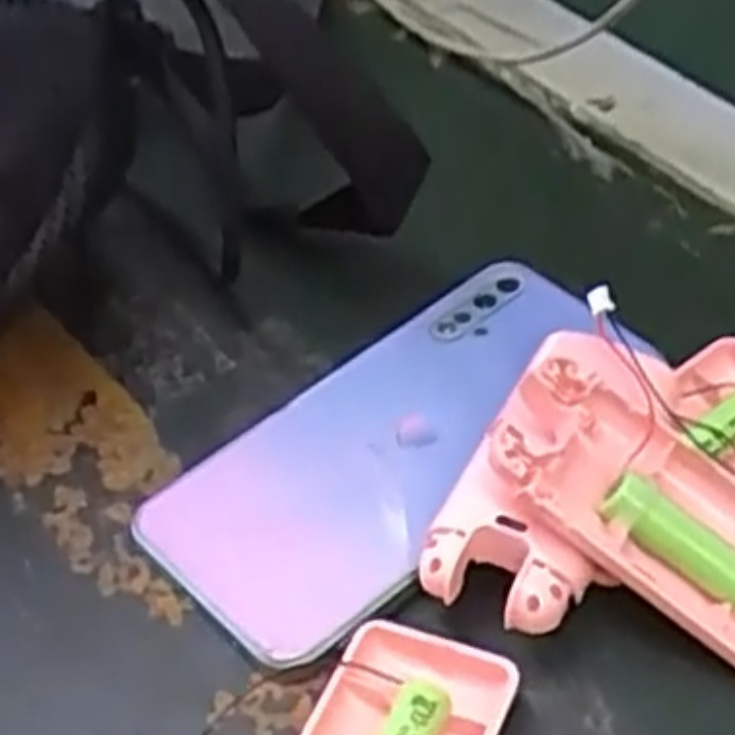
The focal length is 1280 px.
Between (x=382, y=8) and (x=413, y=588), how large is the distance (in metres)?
0.305

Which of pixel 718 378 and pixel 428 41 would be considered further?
pixel 428 41

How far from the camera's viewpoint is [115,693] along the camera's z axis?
347mm

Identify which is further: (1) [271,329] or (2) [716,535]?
(1) [271,329]

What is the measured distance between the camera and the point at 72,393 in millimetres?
426

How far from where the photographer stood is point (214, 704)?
1.107 feet

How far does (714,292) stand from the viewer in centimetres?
43.1

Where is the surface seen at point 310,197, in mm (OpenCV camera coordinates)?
(-19, -58, 451)

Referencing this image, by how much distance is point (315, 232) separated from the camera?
0.461 metres

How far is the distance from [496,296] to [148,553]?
141 millimetres

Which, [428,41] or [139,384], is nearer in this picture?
[139,384]

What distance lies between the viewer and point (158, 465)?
40.1 cm

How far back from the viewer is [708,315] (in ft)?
1.395

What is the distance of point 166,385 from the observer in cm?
43.1

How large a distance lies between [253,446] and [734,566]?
5.70 inches

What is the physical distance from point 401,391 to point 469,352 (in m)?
0.028

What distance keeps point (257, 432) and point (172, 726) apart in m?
0.093

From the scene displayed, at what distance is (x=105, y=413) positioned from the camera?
41.9 centimetres

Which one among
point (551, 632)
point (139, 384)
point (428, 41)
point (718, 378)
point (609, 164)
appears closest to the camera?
point (551, 632)

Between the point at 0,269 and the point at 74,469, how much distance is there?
2.55 inches

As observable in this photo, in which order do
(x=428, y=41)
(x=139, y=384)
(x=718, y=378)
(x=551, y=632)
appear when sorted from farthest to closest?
(x=428, y=41), (x=139, y=384), (x=718, y=378), (x=551, y=632)

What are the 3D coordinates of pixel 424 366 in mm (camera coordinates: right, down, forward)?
(18, 0, 407)

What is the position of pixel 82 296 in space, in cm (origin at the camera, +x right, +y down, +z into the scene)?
(-9.8, -2.4, 45.3)
